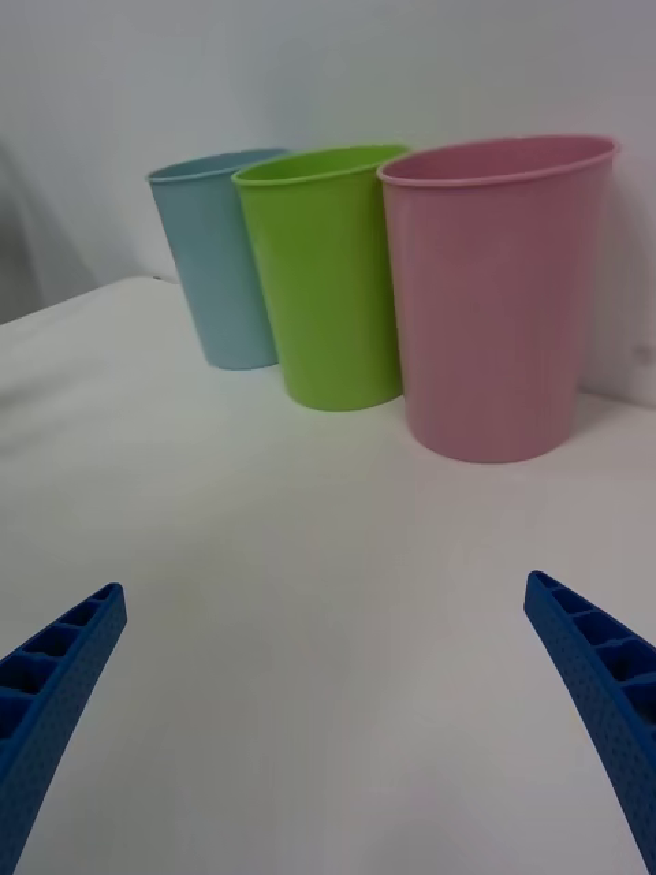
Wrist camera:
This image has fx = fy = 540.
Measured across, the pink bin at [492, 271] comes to 14.2 cm.
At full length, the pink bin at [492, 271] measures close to 26.3 cm.
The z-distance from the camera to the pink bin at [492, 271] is 35.6 cm.
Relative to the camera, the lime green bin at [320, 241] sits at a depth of 44.7 cm.
